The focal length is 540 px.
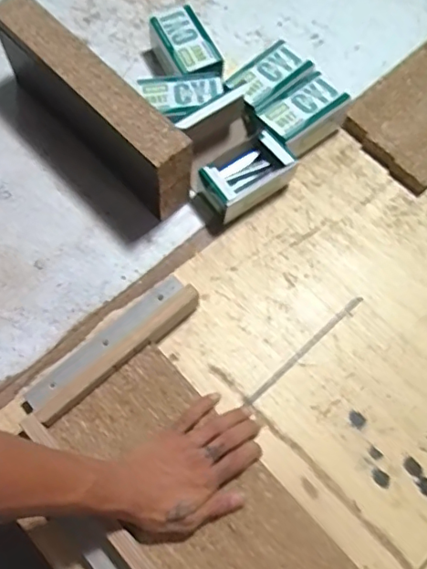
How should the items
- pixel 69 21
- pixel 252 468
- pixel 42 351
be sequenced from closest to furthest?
pixel 252 468 → pixel 42 351 → pixel 69 21

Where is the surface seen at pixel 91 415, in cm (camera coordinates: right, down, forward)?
(-13.2, 14.2, 56.7)

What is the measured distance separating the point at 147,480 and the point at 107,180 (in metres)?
0.377

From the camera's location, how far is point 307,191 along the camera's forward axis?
2.339 ft

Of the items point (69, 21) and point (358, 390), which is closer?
point (358, 390)

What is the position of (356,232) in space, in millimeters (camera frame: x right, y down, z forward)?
(176, -63, 696)

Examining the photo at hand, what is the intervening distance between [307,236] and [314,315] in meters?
0.104

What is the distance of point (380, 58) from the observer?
79.9 centimetres

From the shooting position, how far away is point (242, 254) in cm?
67.4

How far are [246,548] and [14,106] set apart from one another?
2.048 ft

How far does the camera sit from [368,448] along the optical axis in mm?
592

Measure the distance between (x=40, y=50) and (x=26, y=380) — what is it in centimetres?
38.3

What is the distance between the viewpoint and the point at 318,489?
574 millimetres

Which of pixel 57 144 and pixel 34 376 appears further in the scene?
pixel 57 144

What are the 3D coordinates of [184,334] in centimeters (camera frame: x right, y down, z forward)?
(-3.5, 5.9, 63.0)

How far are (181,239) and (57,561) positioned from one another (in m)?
0.389

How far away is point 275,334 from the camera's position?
0.635m

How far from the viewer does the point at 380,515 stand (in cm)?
56.4

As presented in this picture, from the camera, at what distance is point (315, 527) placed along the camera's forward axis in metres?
0.540

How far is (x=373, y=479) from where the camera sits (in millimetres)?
579

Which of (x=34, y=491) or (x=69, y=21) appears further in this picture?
(x=69, y=21)

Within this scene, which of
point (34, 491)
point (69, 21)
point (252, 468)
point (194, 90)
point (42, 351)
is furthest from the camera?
point (69, 21)

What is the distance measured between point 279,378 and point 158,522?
0.209 meters
